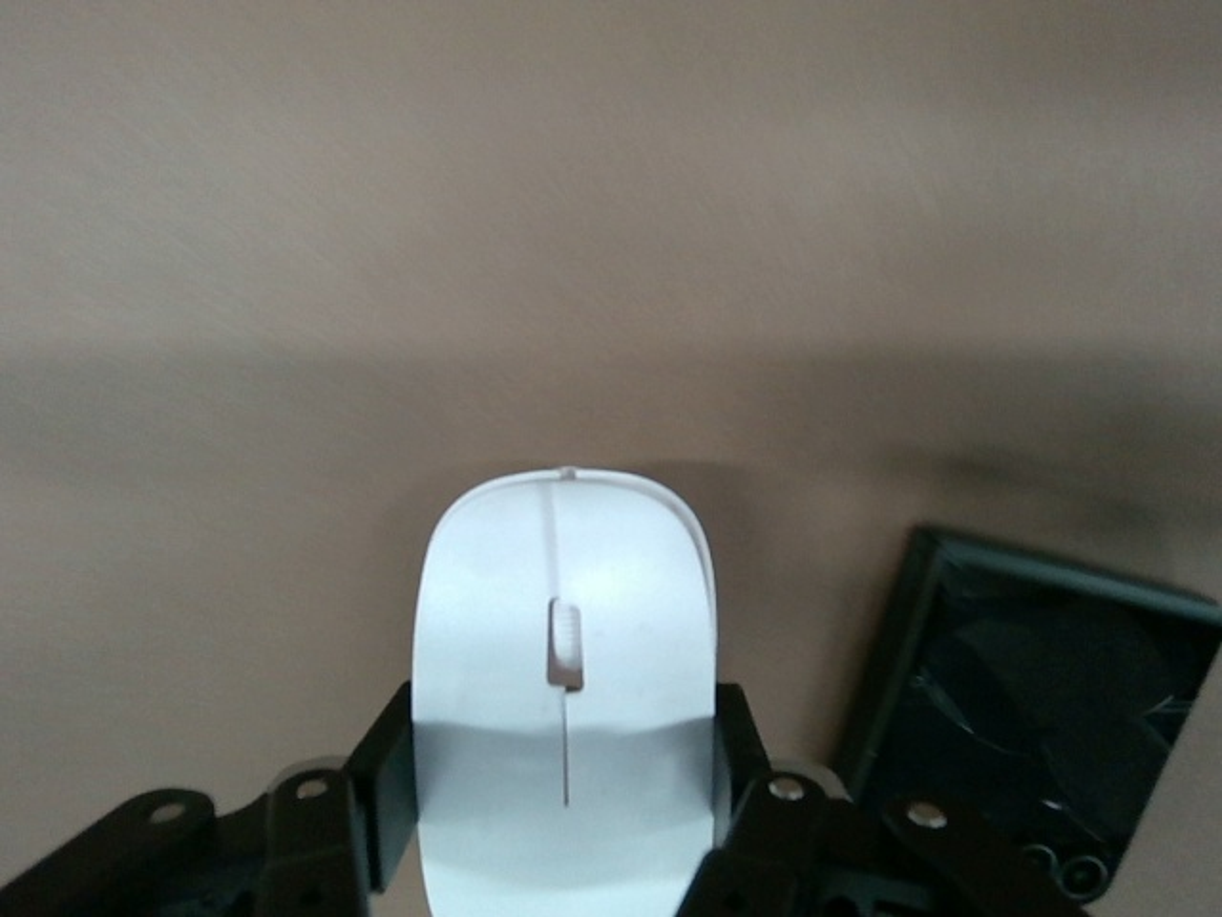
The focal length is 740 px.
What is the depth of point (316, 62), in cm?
15.3
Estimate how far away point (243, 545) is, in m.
0.17
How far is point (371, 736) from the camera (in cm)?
13.5
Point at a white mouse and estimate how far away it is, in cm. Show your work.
Pixel: (566, 650)
Edge pixels: (413, 692), (713, 692)
Apparent span = 713 - 413 = 300 px
Real span: about 5.3 cm
Distance = focal length * real span / apparent span = 740 * 5.3 / 300 = 13.1 cm
